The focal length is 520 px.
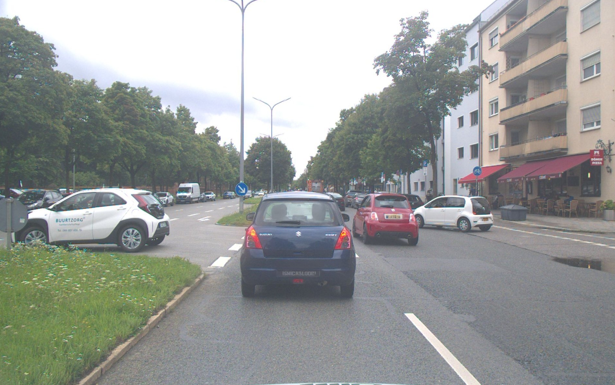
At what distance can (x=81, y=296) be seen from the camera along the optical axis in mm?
6028

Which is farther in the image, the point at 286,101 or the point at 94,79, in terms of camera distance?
the point at 286,101

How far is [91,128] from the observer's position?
1485 inches

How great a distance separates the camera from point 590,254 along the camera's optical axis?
13.8 meters

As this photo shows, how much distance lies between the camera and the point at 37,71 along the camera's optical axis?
29.8 meters

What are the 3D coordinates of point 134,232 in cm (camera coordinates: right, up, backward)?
(-417, -91, -1270)

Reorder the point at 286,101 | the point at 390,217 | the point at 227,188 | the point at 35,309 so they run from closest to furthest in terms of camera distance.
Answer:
1. the point at 35,309
2. the point at 390,217
3. the point at 227,188
4. the point at 286,101

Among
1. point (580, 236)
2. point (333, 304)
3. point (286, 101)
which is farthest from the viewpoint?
point (286, 101)

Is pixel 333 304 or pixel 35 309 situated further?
pixel 333 304

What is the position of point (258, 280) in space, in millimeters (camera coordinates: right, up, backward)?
(-662, -1139, -7094)

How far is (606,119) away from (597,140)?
127 cm

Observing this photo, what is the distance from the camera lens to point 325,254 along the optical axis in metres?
7.11

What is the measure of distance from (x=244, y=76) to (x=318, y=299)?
738 inches

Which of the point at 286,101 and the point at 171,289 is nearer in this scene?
the point at 171,289

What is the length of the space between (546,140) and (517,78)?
20.4 feet

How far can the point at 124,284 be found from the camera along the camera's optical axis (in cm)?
649

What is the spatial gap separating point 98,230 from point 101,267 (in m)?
5.09

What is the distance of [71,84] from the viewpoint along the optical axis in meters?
32.4

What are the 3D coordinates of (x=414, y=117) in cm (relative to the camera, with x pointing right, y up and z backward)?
(640, 428, -3114)

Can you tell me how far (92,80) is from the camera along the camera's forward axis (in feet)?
131

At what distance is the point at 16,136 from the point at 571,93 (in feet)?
109

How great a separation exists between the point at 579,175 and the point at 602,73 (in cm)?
563

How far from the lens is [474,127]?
47518mm
